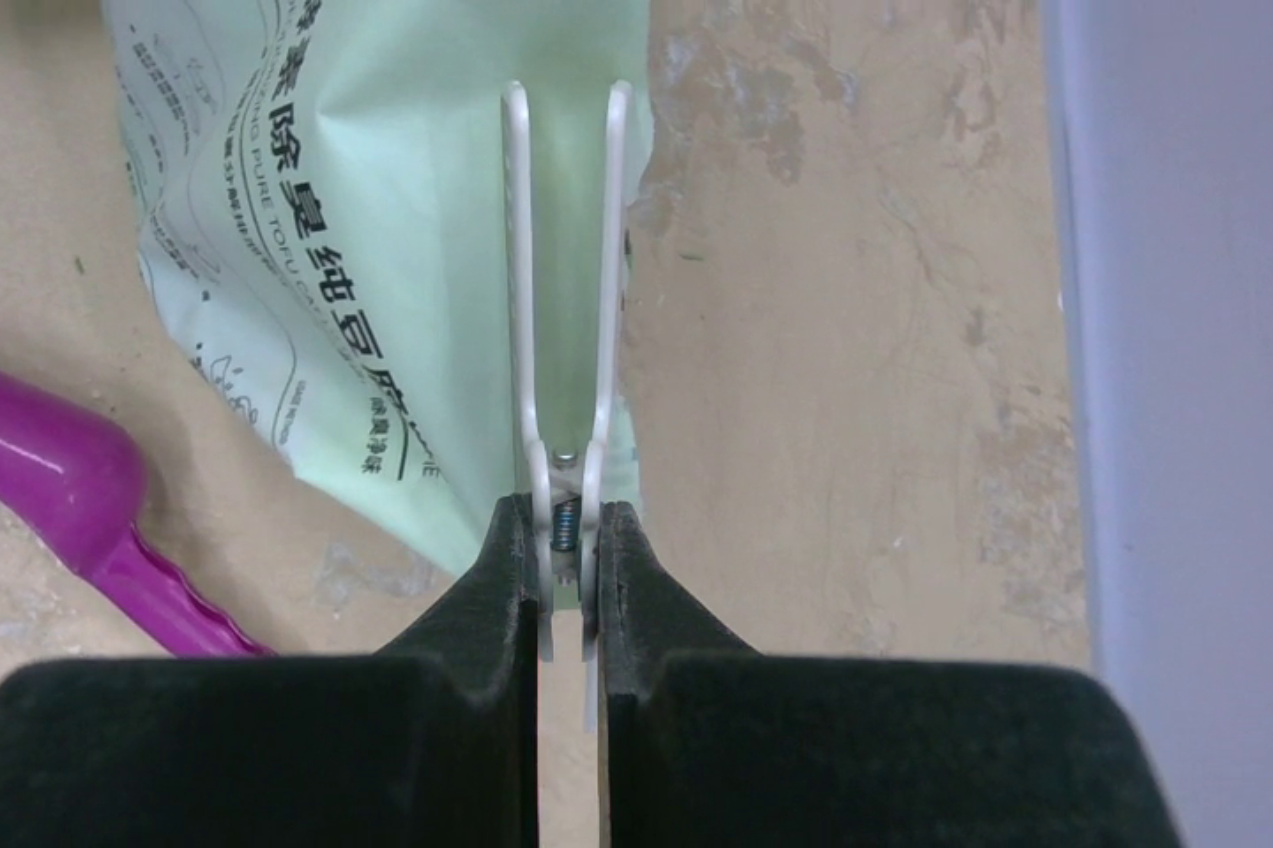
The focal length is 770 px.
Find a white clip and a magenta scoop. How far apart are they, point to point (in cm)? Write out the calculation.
White clip: pixel (619, 96), depth ≈ 11.7 cm
Magenta scoop: pixel (38, 449), depth ≈ 27.1 cm
Gap across the image ≈ 20.8 cm
Depth gap = 27.1 - 11.7 = 15.4 cm
Distance = √(gap across the image² + depth gap²) = √(20.8² + 15.4²) = 25.9 cm
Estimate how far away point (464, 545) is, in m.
0.174
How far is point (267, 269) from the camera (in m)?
0.167
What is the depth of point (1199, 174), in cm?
42.0
